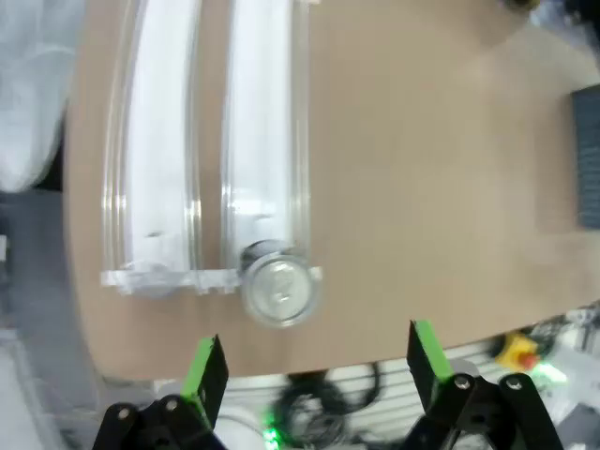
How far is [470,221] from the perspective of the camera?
44.7 cm

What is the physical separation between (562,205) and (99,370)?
2.568 feet

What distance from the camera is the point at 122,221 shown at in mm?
343

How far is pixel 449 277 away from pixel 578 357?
0.569 m

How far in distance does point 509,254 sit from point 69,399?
1717 millimetres

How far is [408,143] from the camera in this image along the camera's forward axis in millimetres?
412

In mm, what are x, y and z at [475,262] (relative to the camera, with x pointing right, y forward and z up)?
(249, 457, -30)

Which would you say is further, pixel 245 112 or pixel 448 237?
pixel 448 237

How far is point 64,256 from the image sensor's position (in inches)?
43.74

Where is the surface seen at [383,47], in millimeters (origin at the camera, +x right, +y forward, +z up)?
(102, 390, 258)

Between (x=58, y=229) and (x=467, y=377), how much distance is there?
144.1 cm

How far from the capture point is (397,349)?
44.2 cm

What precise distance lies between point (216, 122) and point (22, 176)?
638 mm

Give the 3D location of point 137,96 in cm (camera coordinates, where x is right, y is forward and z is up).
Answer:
(-19.0, 32.4, 16.5)

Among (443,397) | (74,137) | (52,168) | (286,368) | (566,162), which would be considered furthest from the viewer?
(52,168)

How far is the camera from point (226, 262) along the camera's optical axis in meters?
0.374

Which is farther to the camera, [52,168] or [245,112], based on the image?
[52,168]

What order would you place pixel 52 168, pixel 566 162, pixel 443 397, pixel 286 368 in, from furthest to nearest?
pixel 52 168 > pixel 566 162 > pixel 286 368 > pixel 443 397

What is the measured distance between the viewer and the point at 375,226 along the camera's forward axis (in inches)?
16.29

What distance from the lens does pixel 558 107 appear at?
48.0cm

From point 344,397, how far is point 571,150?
645mm

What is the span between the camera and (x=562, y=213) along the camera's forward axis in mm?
500

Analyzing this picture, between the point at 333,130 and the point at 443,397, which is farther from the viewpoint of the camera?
the point at 333,130
